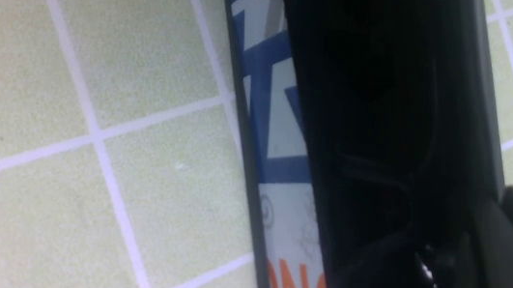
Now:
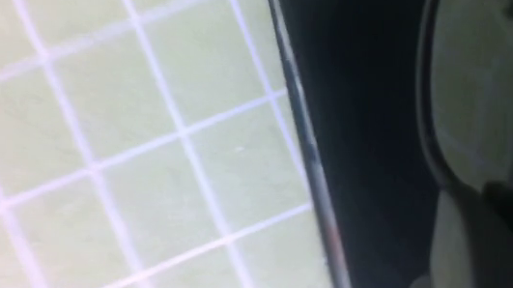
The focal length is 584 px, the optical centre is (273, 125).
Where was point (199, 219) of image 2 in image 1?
[110, 271]
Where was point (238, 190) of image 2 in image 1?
[172, 227]
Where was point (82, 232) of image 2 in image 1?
out of view
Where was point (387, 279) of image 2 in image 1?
out of view
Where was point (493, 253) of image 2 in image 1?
on the gripper
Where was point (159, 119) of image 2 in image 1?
[64, 112]
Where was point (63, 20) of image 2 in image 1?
out of view
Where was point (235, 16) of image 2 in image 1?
out of view
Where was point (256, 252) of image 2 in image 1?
out of view
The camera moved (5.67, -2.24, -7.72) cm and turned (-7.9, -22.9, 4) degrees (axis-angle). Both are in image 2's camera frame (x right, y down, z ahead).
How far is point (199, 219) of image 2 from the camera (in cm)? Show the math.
In image 1: (110, 271)
Lens distortion: small
Without the rotation = (110, 271) rotated by (7.9, 22.9, -4) degrees = (356, 187)
Shift in x = 356 - 199 = 157 px
Pixels from centre = 356 - 273 = 83 px
Depth = (focal length * move right - pixels from centre * move ahead) / shift = (584 * 5.67 - 83 * (-7.72)) / 157 = (3311.28 - (-640.76)) / 157 = 3952.04 / 157 = 25.2 cm
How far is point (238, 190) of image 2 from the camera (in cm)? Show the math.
In image 1: (172, 227)
Lens distortion: small
Without the rotation = (172, 227) rotated by (7.9, 22.9, -4) degrees = (413, 144)
Shift in x = 413 - 238 = 175 px
Pixels from centre = 413 - 273 = 140 px
Depth = (focal length * move right - pixels from centre * move ahead) / shift = (584 * 5.67 - 140 * (-7.72)) / 175 = (3311.28 - (-1080.8)) / 175 = 4392.08 / 175 = 25.1 cm
